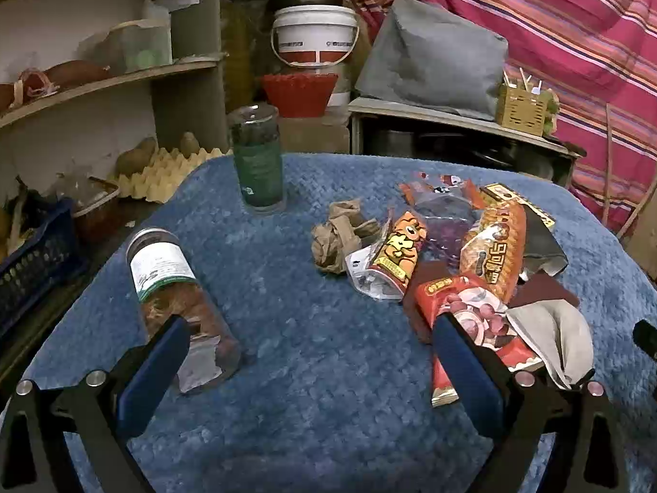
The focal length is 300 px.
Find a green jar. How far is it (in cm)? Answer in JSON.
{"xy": [259, 164], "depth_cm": 31.6}
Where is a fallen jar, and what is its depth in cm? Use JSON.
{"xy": [179, 293], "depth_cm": 18.6}
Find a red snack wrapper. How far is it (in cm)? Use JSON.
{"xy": [468, 312], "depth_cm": 18.5}
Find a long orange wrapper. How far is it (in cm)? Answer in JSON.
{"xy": [494, 244], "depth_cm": 24.4}
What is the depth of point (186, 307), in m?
0.18
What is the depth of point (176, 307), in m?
0.18
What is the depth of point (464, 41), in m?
0.65
